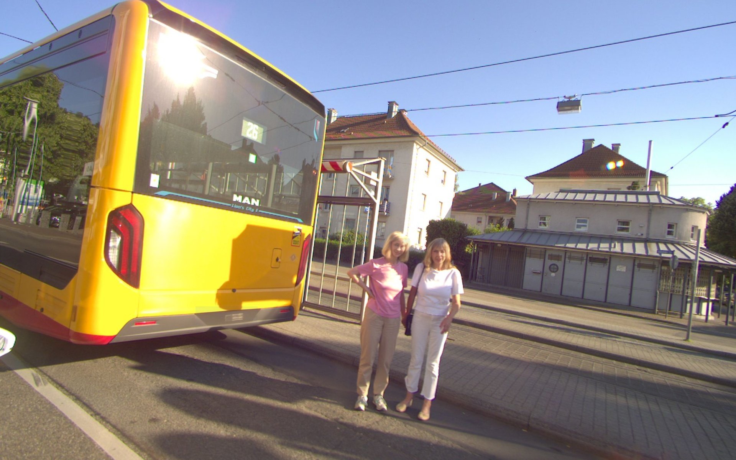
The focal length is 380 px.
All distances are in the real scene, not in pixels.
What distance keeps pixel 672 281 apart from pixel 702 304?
6.34 ft

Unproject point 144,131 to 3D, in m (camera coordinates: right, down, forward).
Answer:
(-1.83, -0.85, 3.08)

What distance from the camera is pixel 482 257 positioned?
2453 cm

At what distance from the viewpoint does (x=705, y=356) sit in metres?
9.06

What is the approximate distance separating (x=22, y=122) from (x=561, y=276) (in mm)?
21743

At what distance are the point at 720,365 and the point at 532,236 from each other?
1457 cm

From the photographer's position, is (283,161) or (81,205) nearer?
(81,205)

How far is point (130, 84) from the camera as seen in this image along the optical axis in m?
3.00

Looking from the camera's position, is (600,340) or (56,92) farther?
(600,340)

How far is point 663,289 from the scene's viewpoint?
19.0 m

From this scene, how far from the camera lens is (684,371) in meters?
6.50

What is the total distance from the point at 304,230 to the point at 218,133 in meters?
1.56

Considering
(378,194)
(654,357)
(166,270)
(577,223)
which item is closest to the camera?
(166,270)

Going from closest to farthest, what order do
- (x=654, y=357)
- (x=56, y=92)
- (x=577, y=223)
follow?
1. (x=56, y=92)
2. (x=654, y=357)
3. (x=577, y=223)

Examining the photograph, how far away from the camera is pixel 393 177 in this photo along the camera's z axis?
3094 cm

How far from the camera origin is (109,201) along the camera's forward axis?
9.80ft

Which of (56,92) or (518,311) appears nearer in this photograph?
(56,92)

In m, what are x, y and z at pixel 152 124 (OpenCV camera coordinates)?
(-1.78, -0.92, 3.11)

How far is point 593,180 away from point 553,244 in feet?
62.7

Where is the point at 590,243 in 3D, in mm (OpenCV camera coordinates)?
(11829, 171, 20294)

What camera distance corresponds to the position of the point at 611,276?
19.2 meters

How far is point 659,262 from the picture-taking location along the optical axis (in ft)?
59.7

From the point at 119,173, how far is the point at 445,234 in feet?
75.5
